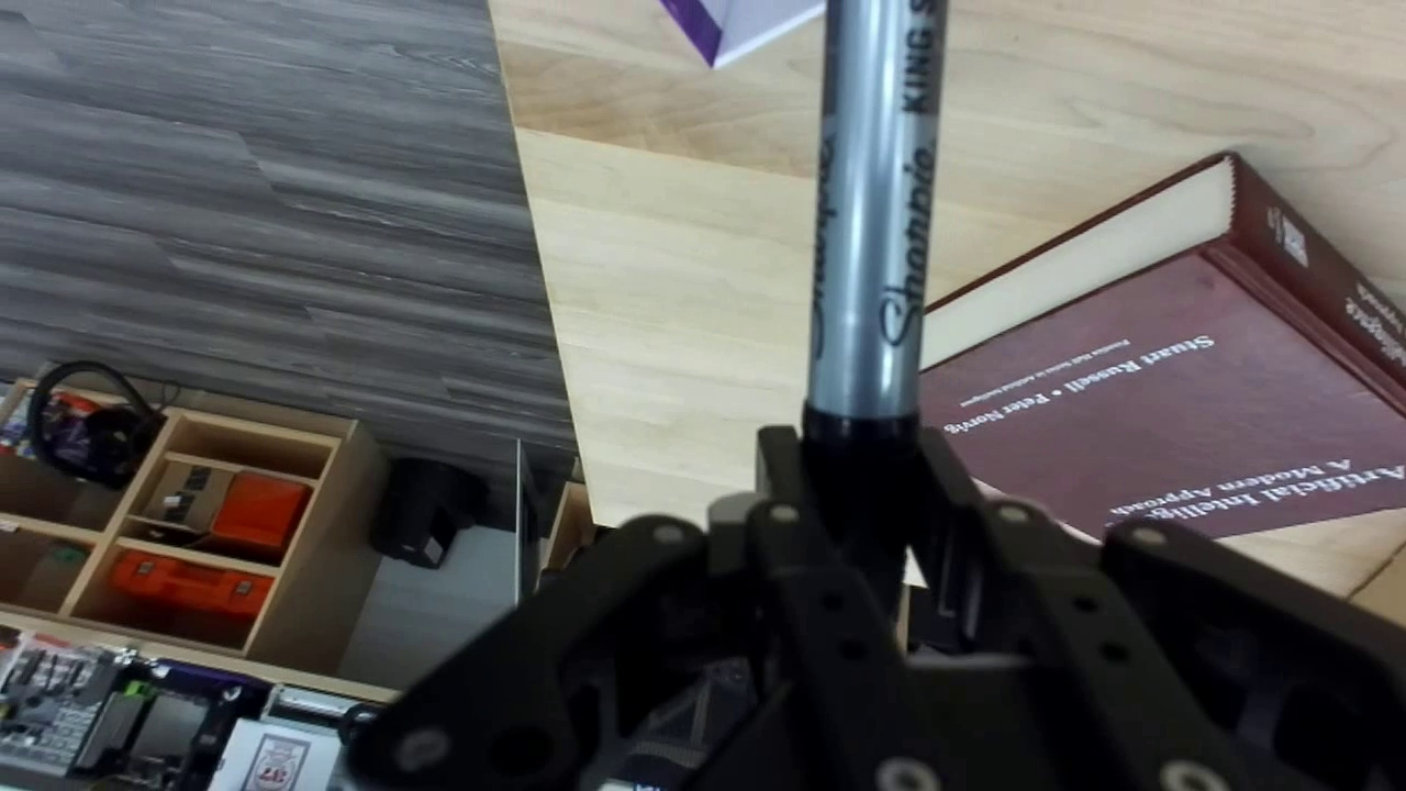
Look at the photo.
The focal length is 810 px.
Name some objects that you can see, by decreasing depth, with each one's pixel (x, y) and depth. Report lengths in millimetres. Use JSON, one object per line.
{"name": "black headphones", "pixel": [120, 437], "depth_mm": 3652}
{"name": "wooden cubby shelf", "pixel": [63, 538], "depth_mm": 3528}
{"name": "orange box", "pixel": [258, 511], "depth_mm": 3434}
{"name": "orange box", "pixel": [178, 583], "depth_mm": 3384}
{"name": "dark red book", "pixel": [1194, 353], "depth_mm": 336}

